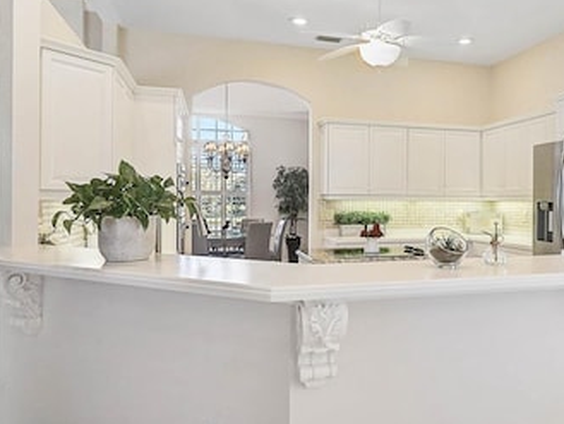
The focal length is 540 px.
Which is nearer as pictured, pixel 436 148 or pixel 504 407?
pixel 504 407

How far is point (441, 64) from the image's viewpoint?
21.7 ft

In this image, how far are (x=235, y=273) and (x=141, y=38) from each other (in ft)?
16.1

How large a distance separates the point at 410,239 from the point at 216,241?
4.07 m

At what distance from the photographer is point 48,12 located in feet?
12.9

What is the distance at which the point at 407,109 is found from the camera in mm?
6531

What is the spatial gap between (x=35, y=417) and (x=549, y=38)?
555 cm

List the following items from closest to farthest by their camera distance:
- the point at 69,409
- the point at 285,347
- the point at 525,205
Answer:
the point at 285,347 → the point at 69,409 → the point at 525,205

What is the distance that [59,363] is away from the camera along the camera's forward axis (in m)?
2.71

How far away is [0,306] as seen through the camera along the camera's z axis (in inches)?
118

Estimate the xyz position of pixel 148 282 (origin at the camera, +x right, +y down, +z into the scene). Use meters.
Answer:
(-0.44, 0.24, 1.99)

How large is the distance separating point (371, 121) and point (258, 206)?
242 inches

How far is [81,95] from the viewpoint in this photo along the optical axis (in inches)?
134

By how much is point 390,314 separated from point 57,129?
222cm

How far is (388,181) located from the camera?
616 cm

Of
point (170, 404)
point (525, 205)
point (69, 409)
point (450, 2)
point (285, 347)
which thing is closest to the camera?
point (285, 347)

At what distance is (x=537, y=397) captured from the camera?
2.07 meters

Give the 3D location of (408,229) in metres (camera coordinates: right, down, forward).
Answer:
(1.57, 0.21, 6.54)

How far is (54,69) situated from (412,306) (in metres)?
2.40

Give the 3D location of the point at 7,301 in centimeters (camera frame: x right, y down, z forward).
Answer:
(-121, 40, 274)

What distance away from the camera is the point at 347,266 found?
2.05 meters

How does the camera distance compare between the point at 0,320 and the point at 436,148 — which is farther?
the point at 436,148
